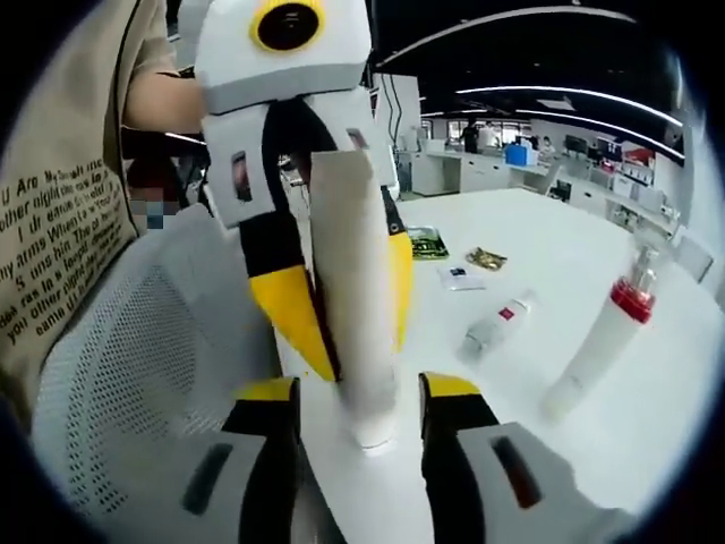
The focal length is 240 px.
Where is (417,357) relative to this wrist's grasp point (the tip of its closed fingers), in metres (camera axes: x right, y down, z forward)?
(0.046, 0.030, 0.096)

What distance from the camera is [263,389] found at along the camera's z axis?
8.5 cm

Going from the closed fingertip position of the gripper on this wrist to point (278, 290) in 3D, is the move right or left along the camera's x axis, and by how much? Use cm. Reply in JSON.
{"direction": "left", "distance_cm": 4.1}

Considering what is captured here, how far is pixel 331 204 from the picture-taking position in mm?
69

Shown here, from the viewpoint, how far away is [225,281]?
0.291 m

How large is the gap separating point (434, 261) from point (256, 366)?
313mm

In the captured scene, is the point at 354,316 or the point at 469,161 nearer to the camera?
the point at 354,316

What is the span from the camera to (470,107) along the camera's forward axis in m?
4.288

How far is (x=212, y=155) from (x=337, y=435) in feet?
0.666

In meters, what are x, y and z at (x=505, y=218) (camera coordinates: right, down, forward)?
(0.407, -0.150, 0.566)

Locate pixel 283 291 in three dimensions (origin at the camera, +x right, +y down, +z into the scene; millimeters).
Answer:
(-27, 7, 82)

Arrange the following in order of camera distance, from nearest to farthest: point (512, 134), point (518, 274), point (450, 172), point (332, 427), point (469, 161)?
point (332, 427) → point (518, 274) → point (469, 161) → point (450, 172) → point (512, 134)

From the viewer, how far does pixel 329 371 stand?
8.5cm

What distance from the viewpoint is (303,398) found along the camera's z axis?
0.192m

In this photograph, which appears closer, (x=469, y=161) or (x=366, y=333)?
(x=366, y=333)

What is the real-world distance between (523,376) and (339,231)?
22.7 cm

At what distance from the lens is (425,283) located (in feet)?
1.098

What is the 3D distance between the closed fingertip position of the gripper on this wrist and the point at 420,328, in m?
0.145

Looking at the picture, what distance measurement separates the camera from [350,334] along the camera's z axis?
8.1 centimetres

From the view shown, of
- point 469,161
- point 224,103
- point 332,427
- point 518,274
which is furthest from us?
point 469,161

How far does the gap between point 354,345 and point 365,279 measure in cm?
2.5

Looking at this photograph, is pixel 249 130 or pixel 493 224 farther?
pixel 493 224

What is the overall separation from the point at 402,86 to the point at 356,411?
17.546ft

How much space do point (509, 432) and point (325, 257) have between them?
0.084m

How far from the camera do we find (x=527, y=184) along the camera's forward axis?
7.137ft

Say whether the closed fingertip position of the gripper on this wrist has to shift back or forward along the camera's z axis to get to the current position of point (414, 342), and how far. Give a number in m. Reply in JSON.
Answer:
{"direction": "forward", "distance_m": 0.114}

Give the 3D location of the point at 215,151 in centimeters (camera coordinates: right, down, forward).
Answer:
(-6.3, -5.3, 8.0)
